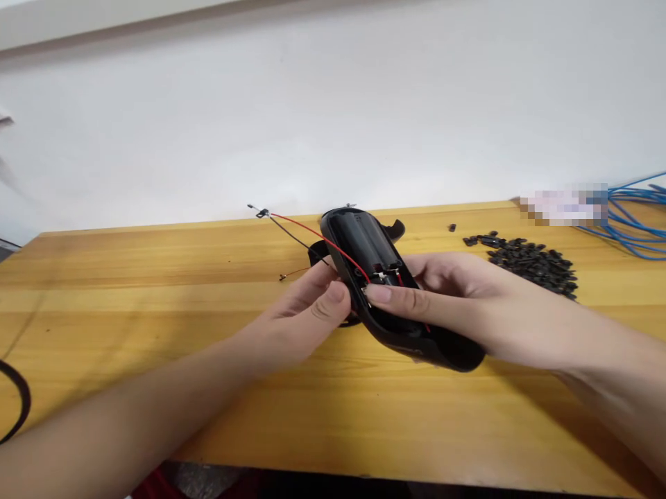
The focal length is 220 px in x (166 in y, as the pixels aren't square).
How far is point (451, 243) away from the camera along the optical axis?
13.44 inches

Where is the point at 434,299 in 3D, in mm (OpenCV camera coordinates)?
(53, 36, 125)

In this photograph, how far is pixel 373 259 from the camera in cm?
15.0

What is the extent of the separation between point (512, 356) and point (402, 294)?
5.9 centimetres

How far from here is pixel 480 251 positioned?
0.33 meters

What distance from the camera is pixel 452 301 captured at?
0.12 meters

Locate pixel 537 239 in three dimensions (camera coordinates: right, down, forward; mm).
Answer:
(278, -18, 336)

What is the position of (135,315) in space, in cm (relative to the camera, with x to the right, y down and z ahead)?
(-26.7, 12.0, 27.4)

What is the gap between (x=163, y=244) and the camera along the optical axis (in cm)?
36.8

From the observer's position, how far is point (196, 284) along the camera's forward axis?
302mm

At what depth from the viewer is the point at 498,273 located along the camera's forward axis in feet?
0.46

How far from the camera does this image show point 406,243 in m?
0.34

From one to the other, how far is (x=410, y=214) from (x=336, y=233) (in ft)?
0.90

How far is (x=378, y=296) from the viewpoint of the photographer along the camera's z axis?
0.13m
